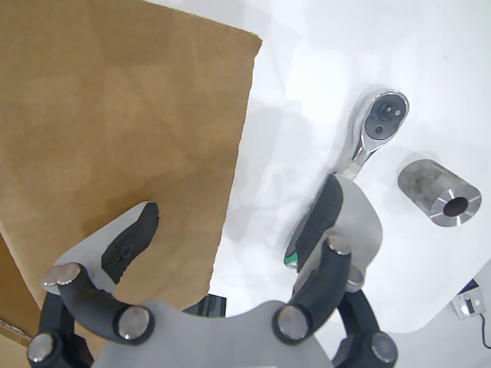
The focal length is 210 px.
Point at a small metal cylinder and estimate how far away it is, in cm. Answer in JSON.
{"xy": [443, 196], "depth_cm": 14.9}
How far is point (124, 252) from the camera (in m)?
0.091
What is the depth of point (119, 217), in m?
0.099
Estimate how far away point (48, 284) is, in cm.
7.0
